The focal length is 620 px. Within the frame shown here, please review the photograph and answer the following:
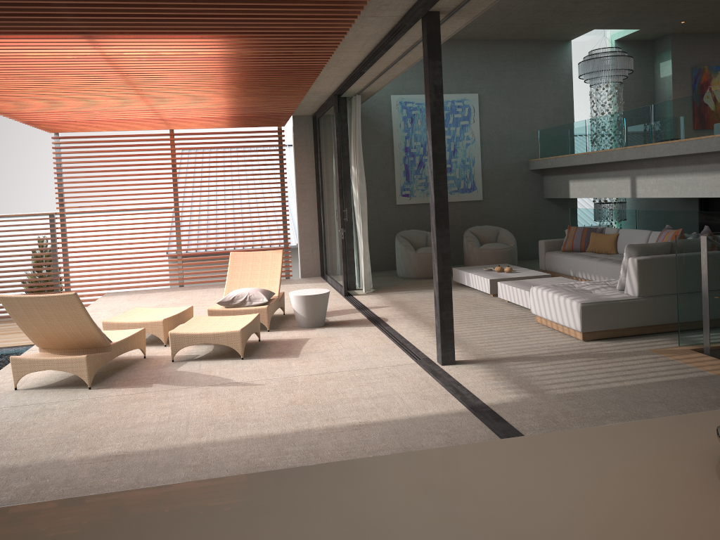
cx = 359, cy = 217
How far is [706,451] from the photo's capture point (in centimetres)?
132

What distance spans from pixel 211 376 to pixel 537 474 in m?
4.47

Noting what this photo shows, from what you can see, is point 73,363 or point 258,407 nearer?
point 258,407

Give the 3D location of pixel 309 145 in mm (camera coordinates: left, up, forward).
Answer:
(932, 1316, 11363)

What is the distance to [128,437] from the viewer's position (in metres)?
4.02

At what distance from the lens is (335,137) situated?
8.97 meters

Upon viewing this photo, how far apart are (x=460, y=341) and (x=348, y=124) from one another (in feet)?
15.4

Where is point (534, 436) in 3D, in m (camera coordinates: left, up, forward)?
(-0.40, -0.51, 1.44)

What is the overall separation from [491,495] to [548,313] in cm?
538

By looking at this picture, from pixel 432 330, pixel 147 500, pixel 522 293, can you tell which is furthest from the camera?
pixel 522 293

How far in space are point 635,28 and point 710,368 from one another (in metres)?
8.65

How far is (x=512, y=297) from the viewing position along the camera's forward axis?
7.61 m

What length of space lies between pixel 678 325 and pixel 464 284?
397 centimetres

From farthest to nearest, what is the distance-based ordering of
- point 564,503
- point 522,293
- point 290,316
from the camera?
point 290,316
point 522,293
point 564,503

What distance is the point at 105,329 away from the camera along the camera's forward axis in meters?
6.57

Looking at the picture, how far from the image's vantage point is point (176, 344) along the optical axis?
19.2ft

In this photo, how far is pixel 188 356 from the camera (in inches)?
239

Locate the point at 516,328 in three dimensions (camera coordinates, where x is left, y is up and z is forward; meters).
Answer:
(-1.62, -1.15, 6.44)

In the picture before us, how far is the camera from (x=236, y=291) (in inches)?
283

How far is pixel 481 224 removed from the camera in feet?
39.6

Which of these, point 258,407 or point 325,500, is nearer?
point 325,500

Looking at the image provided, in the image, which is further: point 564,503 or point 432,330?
point 432,330

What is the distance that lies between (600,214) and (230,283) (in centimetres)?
703
